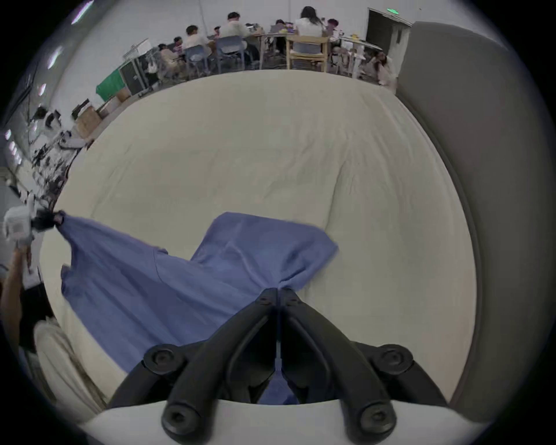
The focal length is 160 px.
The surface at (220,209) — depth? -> 10.4 in
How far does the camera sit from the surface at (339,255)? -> 8.9 in
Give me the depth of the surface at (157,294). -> 6.1 in
